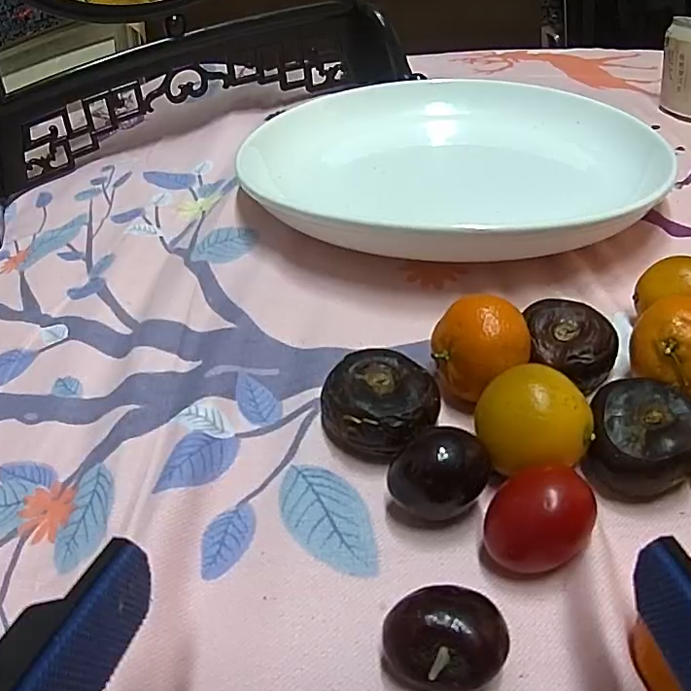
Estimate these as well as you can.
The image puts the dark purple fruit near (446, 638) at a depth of 13 centimeters.
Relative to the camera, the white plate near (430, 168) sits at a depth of 36 centimeters.
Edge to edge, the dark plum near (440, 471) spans 3 centimeters.
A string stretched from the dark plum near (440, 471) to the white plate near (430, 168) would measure 25 centimeters.
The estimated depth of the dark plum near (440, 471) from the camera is 17 centimeters.
